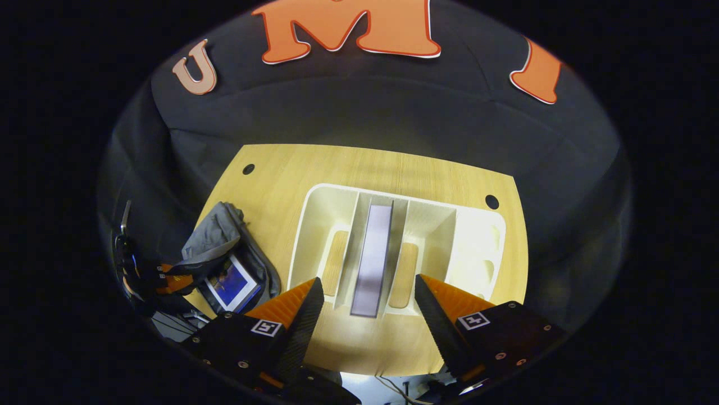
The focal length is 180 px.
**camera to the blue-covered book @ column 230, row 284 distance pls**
It's about 33.2 centimeters away.

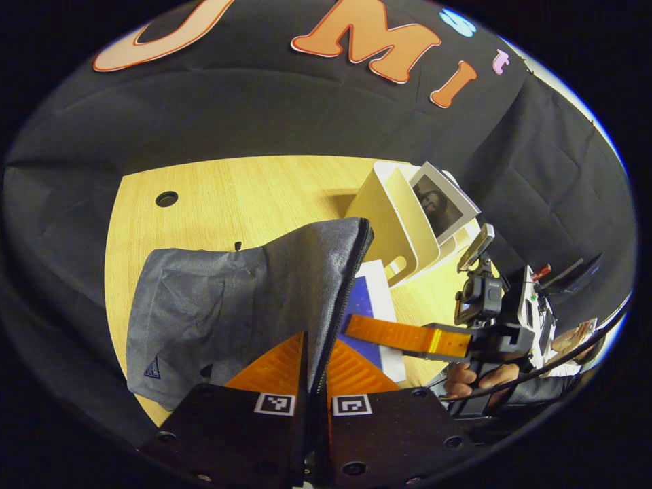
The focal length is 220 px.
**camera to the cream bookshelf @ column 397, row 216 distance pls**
It's about 38.1 centimeters away.

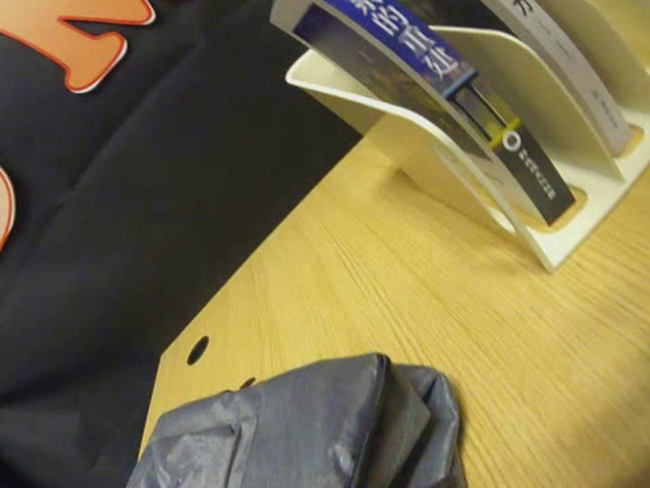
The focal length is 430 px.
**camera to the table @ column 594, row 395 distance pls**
It's about 17.5 centimeters away.

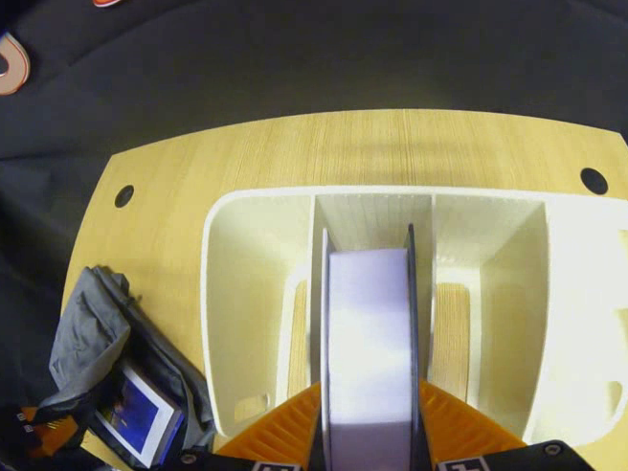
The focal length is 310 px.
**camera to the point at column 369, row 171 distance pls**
It's about 41.8 centimeters away.

